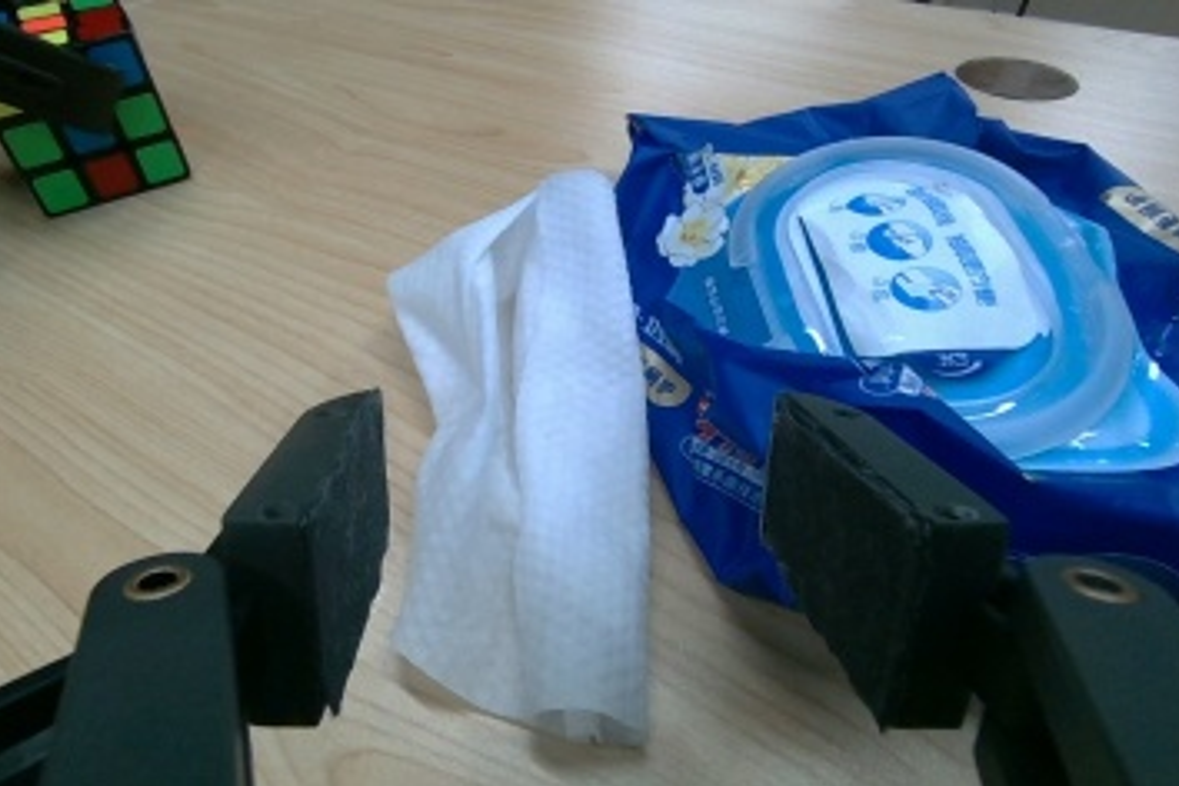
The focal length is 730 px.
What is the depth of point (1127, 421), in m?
0.143
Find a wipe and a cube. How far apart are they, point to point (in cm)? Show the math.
Wipe: at (531, 464), depth ≈ 16.2 cm
Cube: at (104, 174), depth ≈ 27.4 cm
Gap in the image plane ≈ 18.9 cm
Depth gap = 27.4 − 16.2 = 11.2 cm
Straight-line distance = √(gap in the image plane² + depth gap²) = √(18.9² + 11.2²) = 22.0 cm
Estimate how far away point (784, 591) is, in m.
0.143
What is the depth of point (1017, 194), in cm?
17.9
